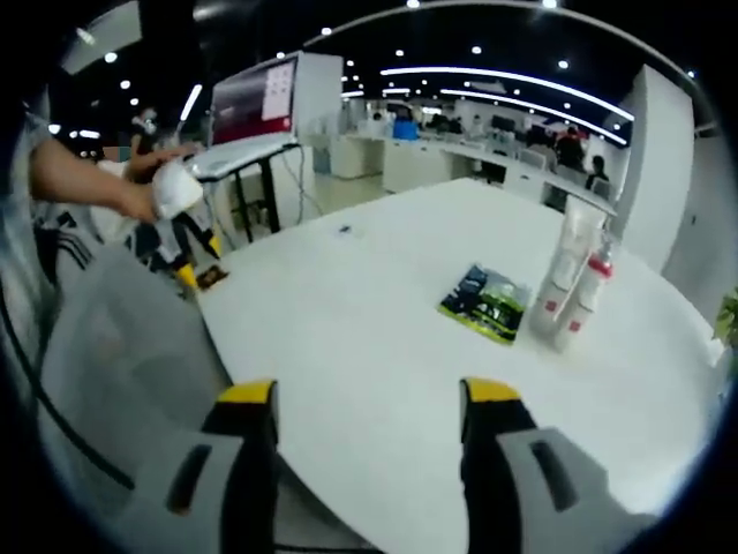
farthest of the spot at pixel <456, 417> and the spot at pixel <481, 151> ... spot at pixel <481, 151>
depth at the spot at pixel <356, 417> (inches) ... 8
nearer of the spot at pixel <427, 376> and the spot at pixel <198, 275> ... spot at pixel <427, 376>
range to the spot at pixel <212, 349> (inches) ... 10
